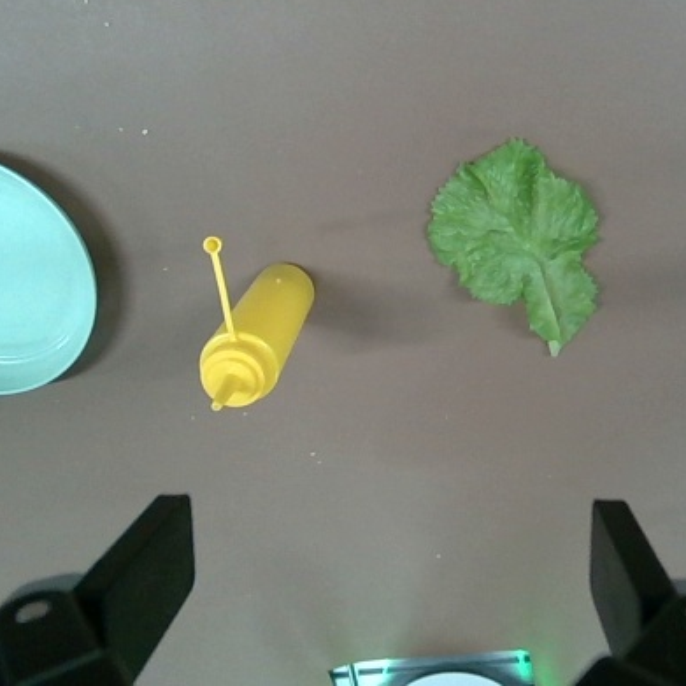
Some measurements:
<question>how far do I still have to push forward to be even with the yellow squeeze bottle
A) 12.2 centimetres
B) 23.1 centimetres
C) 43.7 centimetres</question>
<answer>B</answer>
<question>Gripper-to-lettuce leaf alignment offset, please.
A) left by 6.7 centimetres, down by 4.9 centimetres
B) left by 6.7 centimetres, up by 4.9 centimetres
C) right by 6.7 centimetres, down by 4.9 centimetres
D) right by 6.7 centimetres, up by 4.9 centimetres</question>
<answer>D</answer>
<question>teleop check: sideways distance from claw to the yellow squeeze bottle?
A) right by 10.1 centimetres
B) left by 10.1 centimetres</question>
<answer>B</answer>
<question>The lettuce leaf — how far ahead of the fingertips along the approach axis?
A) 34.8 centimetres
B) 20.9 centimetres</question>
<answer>A</answer>
